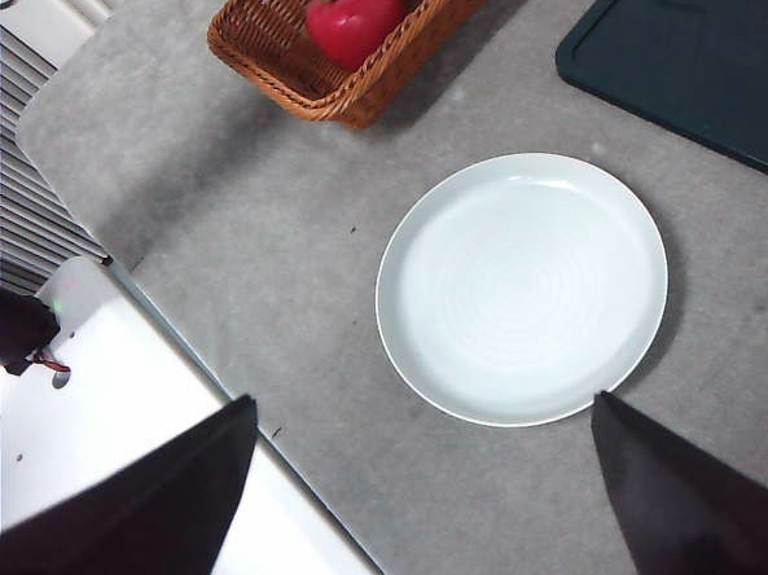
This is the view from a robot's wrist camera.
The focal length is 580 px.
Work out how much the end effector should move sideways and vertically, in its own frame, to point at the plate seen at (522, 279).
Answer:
Right 6.4 centimetres and down 7.1 centimetres
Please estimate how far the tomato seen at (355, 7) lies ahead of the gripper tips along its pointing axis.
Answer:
38.5 centimetres
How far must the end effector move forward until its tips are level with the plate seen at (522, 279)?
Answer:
25.1 centimetres
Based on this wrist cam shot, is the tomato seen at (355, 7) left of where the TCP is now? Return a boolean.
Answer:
True
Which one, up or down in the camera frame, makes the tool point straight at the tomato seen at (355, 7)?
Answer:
Up
